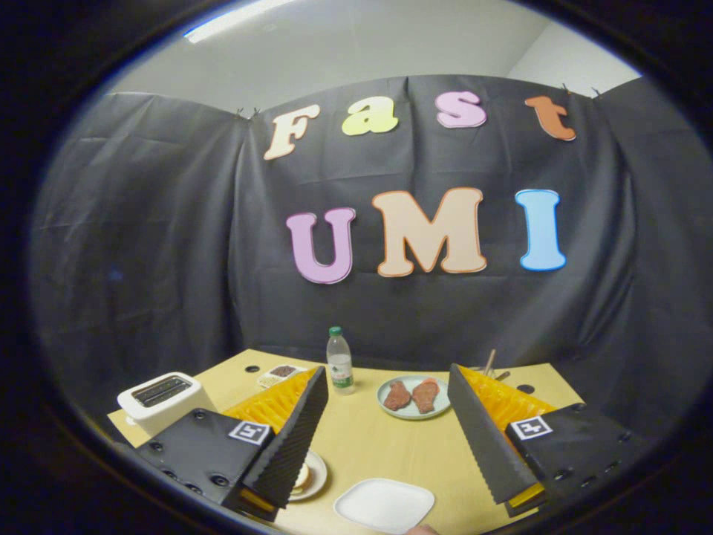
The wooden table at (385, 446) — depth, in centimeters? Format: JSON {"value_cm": 35.9}
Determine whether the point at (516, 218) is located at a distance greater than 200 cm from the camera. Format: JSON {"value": false}
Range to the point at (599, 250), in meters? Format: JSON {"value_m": 0.542}
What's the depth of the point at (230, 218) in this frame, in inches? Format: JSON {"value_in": 40.2}
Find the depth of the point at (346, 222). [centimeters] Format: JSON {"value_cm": 83.7}
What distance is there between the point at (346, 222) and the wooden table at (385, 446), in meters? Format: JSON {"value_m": 0.765}
